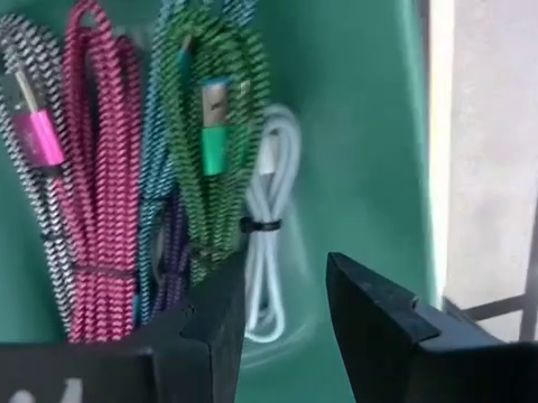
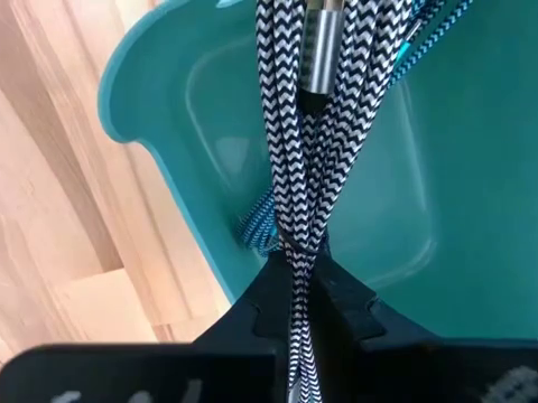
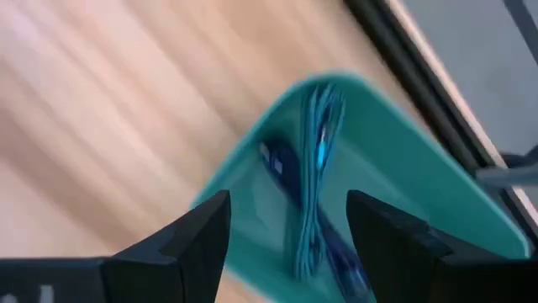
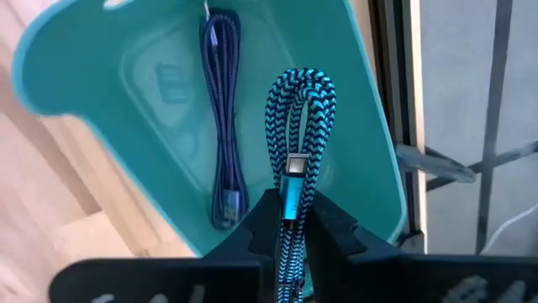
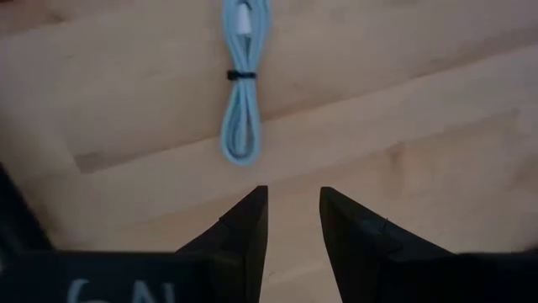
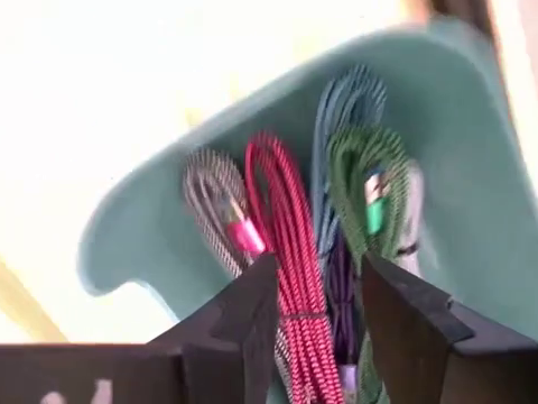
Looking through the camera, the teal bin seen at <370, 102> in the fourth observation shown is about fifteen centimetres away.
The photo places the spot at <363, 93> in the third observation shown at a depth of sixteen centimetres.
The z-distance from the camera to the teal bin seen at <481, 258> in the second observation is twenty-one centimetres.
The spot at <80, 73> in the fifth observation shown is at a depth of seventeen centimetres.
